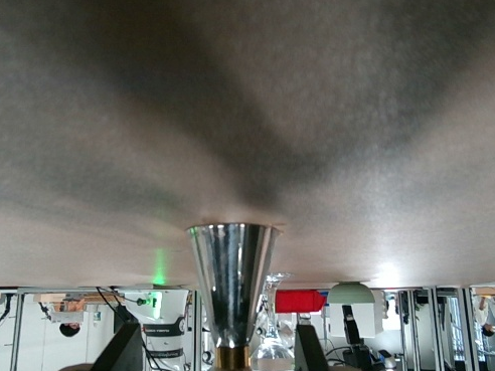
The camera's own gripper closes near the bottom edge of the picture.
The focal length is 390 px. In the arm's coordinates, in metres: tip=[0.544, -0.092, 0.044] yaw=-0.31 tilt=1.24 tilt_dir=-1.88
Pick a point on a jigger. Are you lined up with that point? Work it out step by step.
Jigger: at (231, 296)
Going straight down, the gripper lands at: (217, 356)
Gap right in the picture: about 0.007 m
Gap up in the picture: about 0.015 m
Picture right, in the arm's axes = (cos(yaw), sin(yaw)) = (cos(-0.31), sin(-0.31)) = (0.952, -0.305)
Picture up, in the arm's axes = (-sin(yaw), cos(yaw)) = (0.305, 0.952)
Move = gap right * picture right + gap up * picture up = 0.007 * (0.952, -0.305) + 0.015 * (0.305, 0.952) = (0.011, 0.012) m
Target = tip + move = (0.544, -0.092) + (0.011, 0.012) = (0.555, -0.080) m
Distance to move = sqrt(0.011^2 + 0.012^2) = 0.016 m
Lined up (within 0.02 m)? 0.016 < 0.02, so yes
